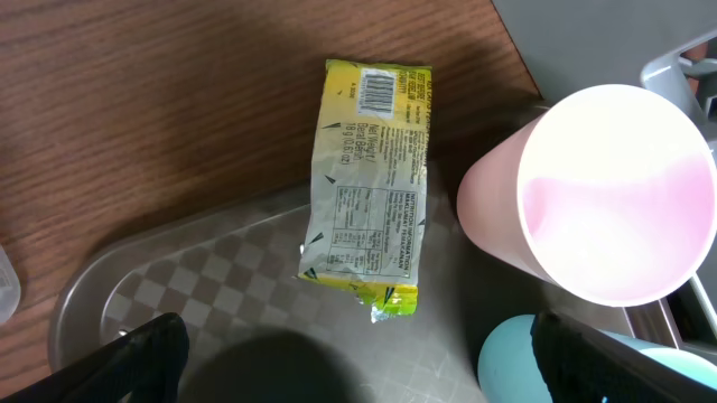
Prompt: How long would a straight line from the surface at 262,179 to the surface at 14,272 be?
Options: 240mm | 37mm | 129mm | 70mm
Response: 129mm

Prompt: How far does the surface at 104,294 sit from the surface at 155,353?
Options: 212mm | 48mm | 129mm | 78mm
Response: 129mm

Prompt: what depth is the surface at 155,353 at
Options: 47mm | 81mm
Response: 81mm

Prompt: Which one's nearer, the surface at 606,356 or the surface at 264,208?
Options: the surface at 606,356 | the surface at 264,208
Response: the surface at 606,356

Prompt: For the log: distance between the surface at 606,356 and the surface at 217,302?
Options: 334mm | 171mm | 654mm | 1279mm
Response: 171mm

